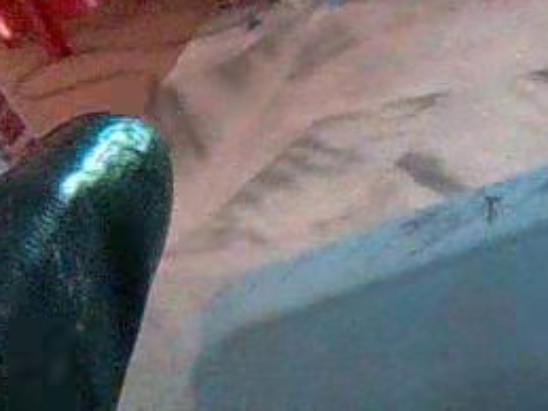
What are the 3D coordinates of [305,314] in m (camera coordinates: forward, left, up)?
(0.319, -0.012, -0.039)

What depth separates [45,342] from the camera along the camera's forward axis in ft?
0.232

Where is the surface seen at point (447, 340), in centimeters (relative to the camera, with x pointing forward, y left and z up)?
(31.8, -6.4, -5.0)

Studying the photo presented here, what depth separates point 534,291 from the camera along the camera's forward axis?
1.002ft

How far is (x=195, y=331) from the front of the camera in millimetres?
328

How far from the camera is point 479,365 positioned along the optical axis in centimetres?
31.9

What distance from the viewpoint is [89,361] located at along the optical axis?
79 millimetres

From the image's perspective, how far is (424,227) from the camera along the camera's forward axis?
306 mm

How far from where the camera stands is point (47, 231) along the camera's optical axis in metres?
0.074

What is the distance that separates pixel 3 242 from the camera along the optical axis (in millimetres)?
72

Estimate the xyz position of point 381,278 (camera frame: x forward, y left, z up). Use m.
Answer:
(0.311, -0.039, -0.026)

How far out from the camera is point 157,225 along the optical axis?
0.325ft
